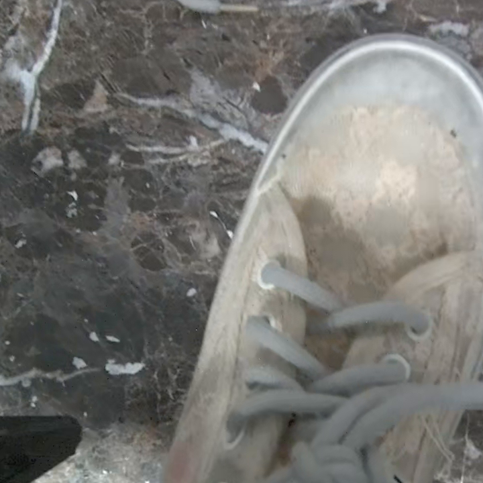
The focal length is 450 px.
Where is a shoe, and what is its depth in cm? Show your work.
Location: (371, 359)
Edge pixels: (208, 321), (453, 432)
Size in the image = sqrt((453 - 208)^2 + (432 - 321)^2) = 269 px
True size: about 8.1 cm
Distance from the camera = focal length * true size / size in the image = 450 * 8.1 / 269 = 13.6 cm
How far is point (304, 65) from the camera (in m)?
0.20
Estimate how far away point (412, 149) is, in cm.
14.3
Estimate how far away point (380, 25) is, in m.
0.20
